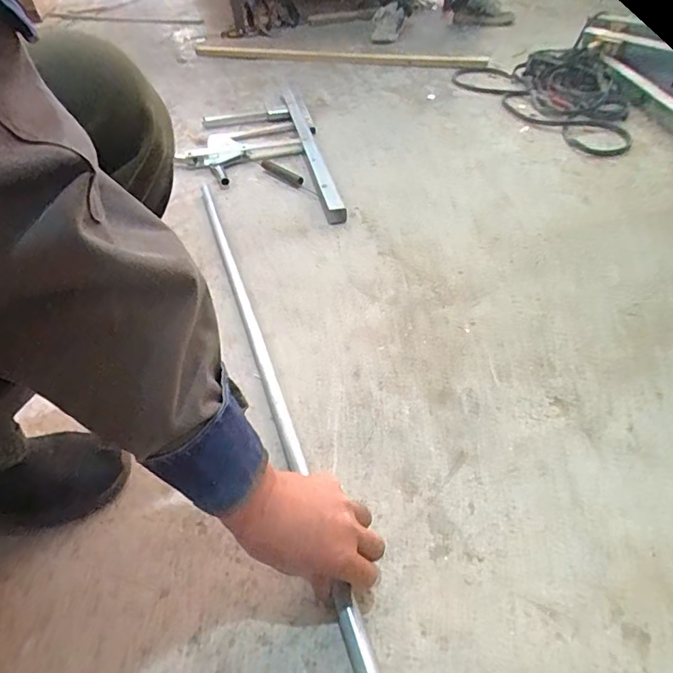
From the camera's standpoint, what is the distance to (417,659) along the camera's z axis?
15.90 inches

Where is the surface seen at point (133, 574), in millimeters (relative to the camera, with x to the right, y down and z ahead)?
(-198, 232, 467)

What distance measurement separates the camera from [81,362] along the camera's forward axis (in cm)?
25.9

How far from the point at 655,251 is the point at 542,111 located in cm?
66.1

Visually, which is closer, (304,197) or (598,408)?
(598,408)

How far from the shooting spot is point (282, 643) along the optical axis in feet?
1.37

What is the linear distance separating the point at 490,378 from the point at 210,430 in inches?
16.50

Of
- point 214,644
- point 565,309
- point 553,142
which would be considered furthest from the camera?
point 553,142

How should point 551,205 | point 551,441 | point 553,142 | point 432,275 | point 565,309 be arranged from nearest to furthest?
point 551,441 < point 565,309 < point 432,275 < point 551,205 < point 553,142

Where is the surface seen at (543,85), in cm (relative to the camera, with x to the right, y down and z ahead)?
(61.1, -74.3, 142.0)

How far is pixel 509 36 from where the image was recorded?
77.46 inches

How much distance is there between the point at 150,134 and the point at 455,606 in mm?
465

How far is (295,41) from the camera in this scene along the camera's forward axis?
2.15 m

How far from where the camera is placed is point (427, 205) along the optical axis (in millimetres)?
969

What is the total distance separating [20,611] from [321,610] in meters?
0.27

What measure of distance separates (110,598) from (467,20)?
2.39 meters

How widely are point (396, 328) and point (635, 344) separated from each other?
31.9cm

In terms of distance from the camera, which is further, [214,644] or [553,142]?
[553,142]

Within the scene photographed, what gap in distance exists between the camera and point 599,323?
0.68m

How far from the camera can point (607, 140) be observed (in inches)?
43.95

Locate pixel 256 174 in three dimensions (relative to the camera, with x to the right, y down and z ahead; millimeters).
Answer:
(-185, -377, 1114)

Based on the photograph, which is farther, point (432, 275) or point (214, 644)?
point (432, 275)

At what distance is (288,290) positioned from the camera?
79.8 centimetres
